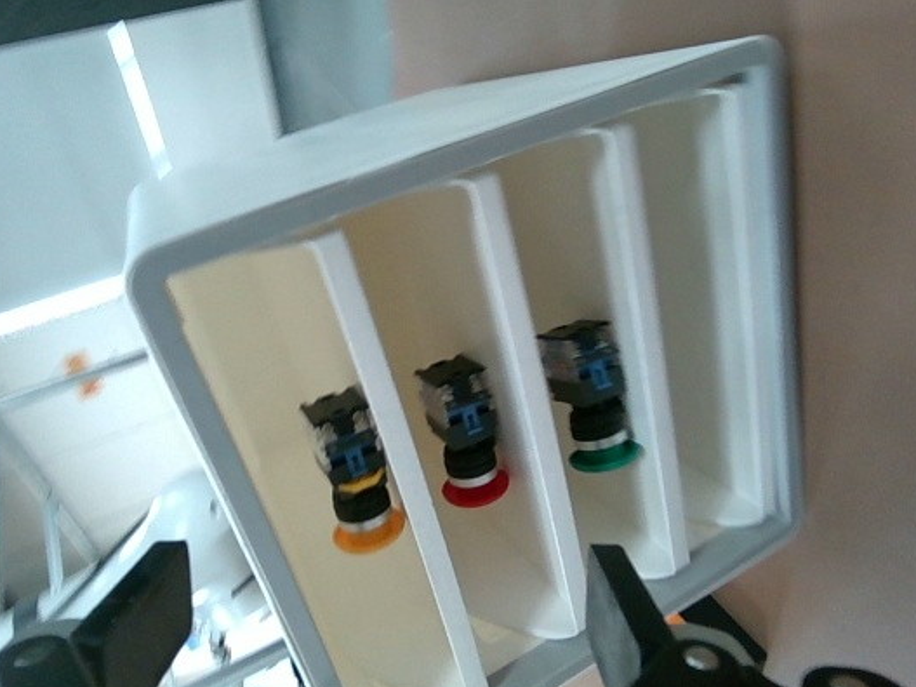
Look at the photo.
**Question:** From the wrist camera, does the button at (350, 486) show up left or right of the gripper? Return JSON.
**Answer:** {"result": "left"}

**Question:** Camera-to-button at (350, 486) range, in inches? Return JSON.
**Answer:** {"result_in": 12.8}

